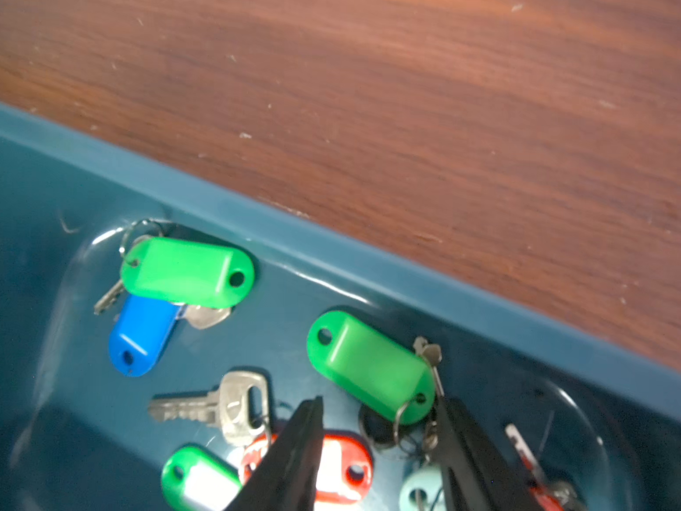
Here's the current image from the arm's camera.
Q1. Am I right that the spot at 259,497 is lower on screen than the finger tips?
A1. Yes.

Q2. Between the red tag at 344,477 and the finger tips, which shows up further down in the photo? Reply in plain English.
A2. In the photo, the red tag at 344,477 appears further down.

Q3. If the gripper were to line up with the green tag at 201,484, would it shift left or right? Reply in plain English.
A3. To center on the green tag at 201,484, the arm must translate left.

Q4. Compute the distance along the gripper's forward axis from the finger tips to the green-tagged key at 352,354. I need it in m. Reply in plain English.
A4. The forward distance from the fingertips along the tool axis to the green-tagged key at 352,354 is 0.017 meters.

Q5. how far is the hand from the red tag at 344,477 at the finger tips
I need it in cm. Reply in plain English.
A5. Straight-line range from the fingertips to the red tag at 344,477: 3.2 centimeters.

